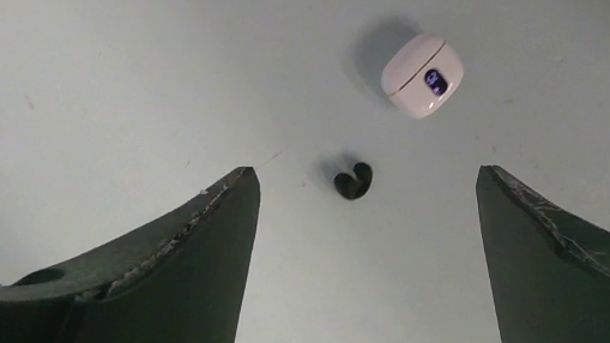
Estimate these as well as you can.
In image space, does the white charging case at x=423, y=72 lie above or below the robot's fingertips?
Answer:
The white charging case at x=423, y=72 appears above the robot's fingertips in the image.
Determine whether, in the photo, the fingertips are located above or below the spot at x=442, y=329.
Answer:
The fingertips appear above the spot at x=442, y=329 in the photo.
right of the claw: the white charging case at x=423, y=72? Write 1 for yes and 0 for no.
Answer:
1
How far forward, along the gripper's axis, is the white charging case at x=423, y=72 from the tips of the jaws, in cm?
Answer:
Close to 15.1 cm.
